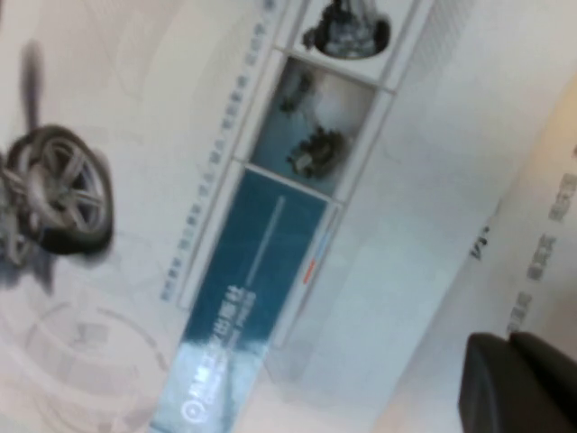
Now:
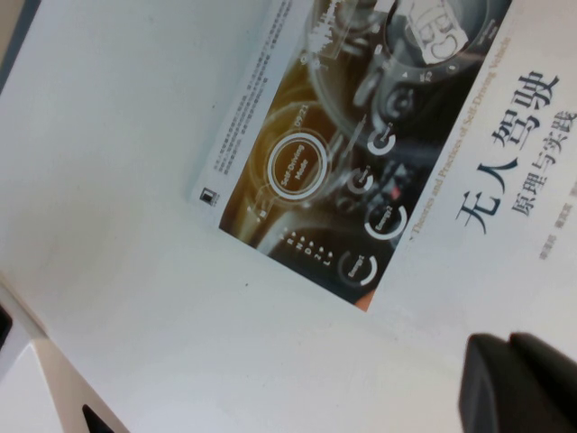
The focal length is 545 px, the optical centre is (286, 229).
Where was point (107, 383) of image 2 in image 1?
out of view
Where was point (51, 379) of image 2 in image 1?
out of view
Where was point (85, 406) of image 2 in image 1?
out of view
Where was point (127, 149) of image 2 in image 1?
out of view
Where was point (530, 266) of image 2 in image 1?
hidden
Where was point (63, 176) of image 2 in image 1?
out of view
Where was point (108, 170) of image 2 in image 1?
out of view
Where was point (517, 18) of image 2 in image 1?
out of view
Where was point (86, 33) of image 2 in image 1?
out of view
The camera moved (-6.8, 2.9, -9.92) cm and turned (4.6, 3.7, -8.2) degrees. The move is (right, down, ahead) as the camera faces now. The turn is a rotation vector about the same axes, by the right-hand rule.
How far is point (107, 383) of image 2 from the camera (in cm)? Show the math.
Match in image 1: out of view, so can't triangulate
Estimated depth ≈ 37.9 cm
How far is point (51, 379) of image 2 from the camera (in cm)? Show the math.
Match in image 1: out of view, so can't triangulate
Estimated depth ≈ 41.6 cm
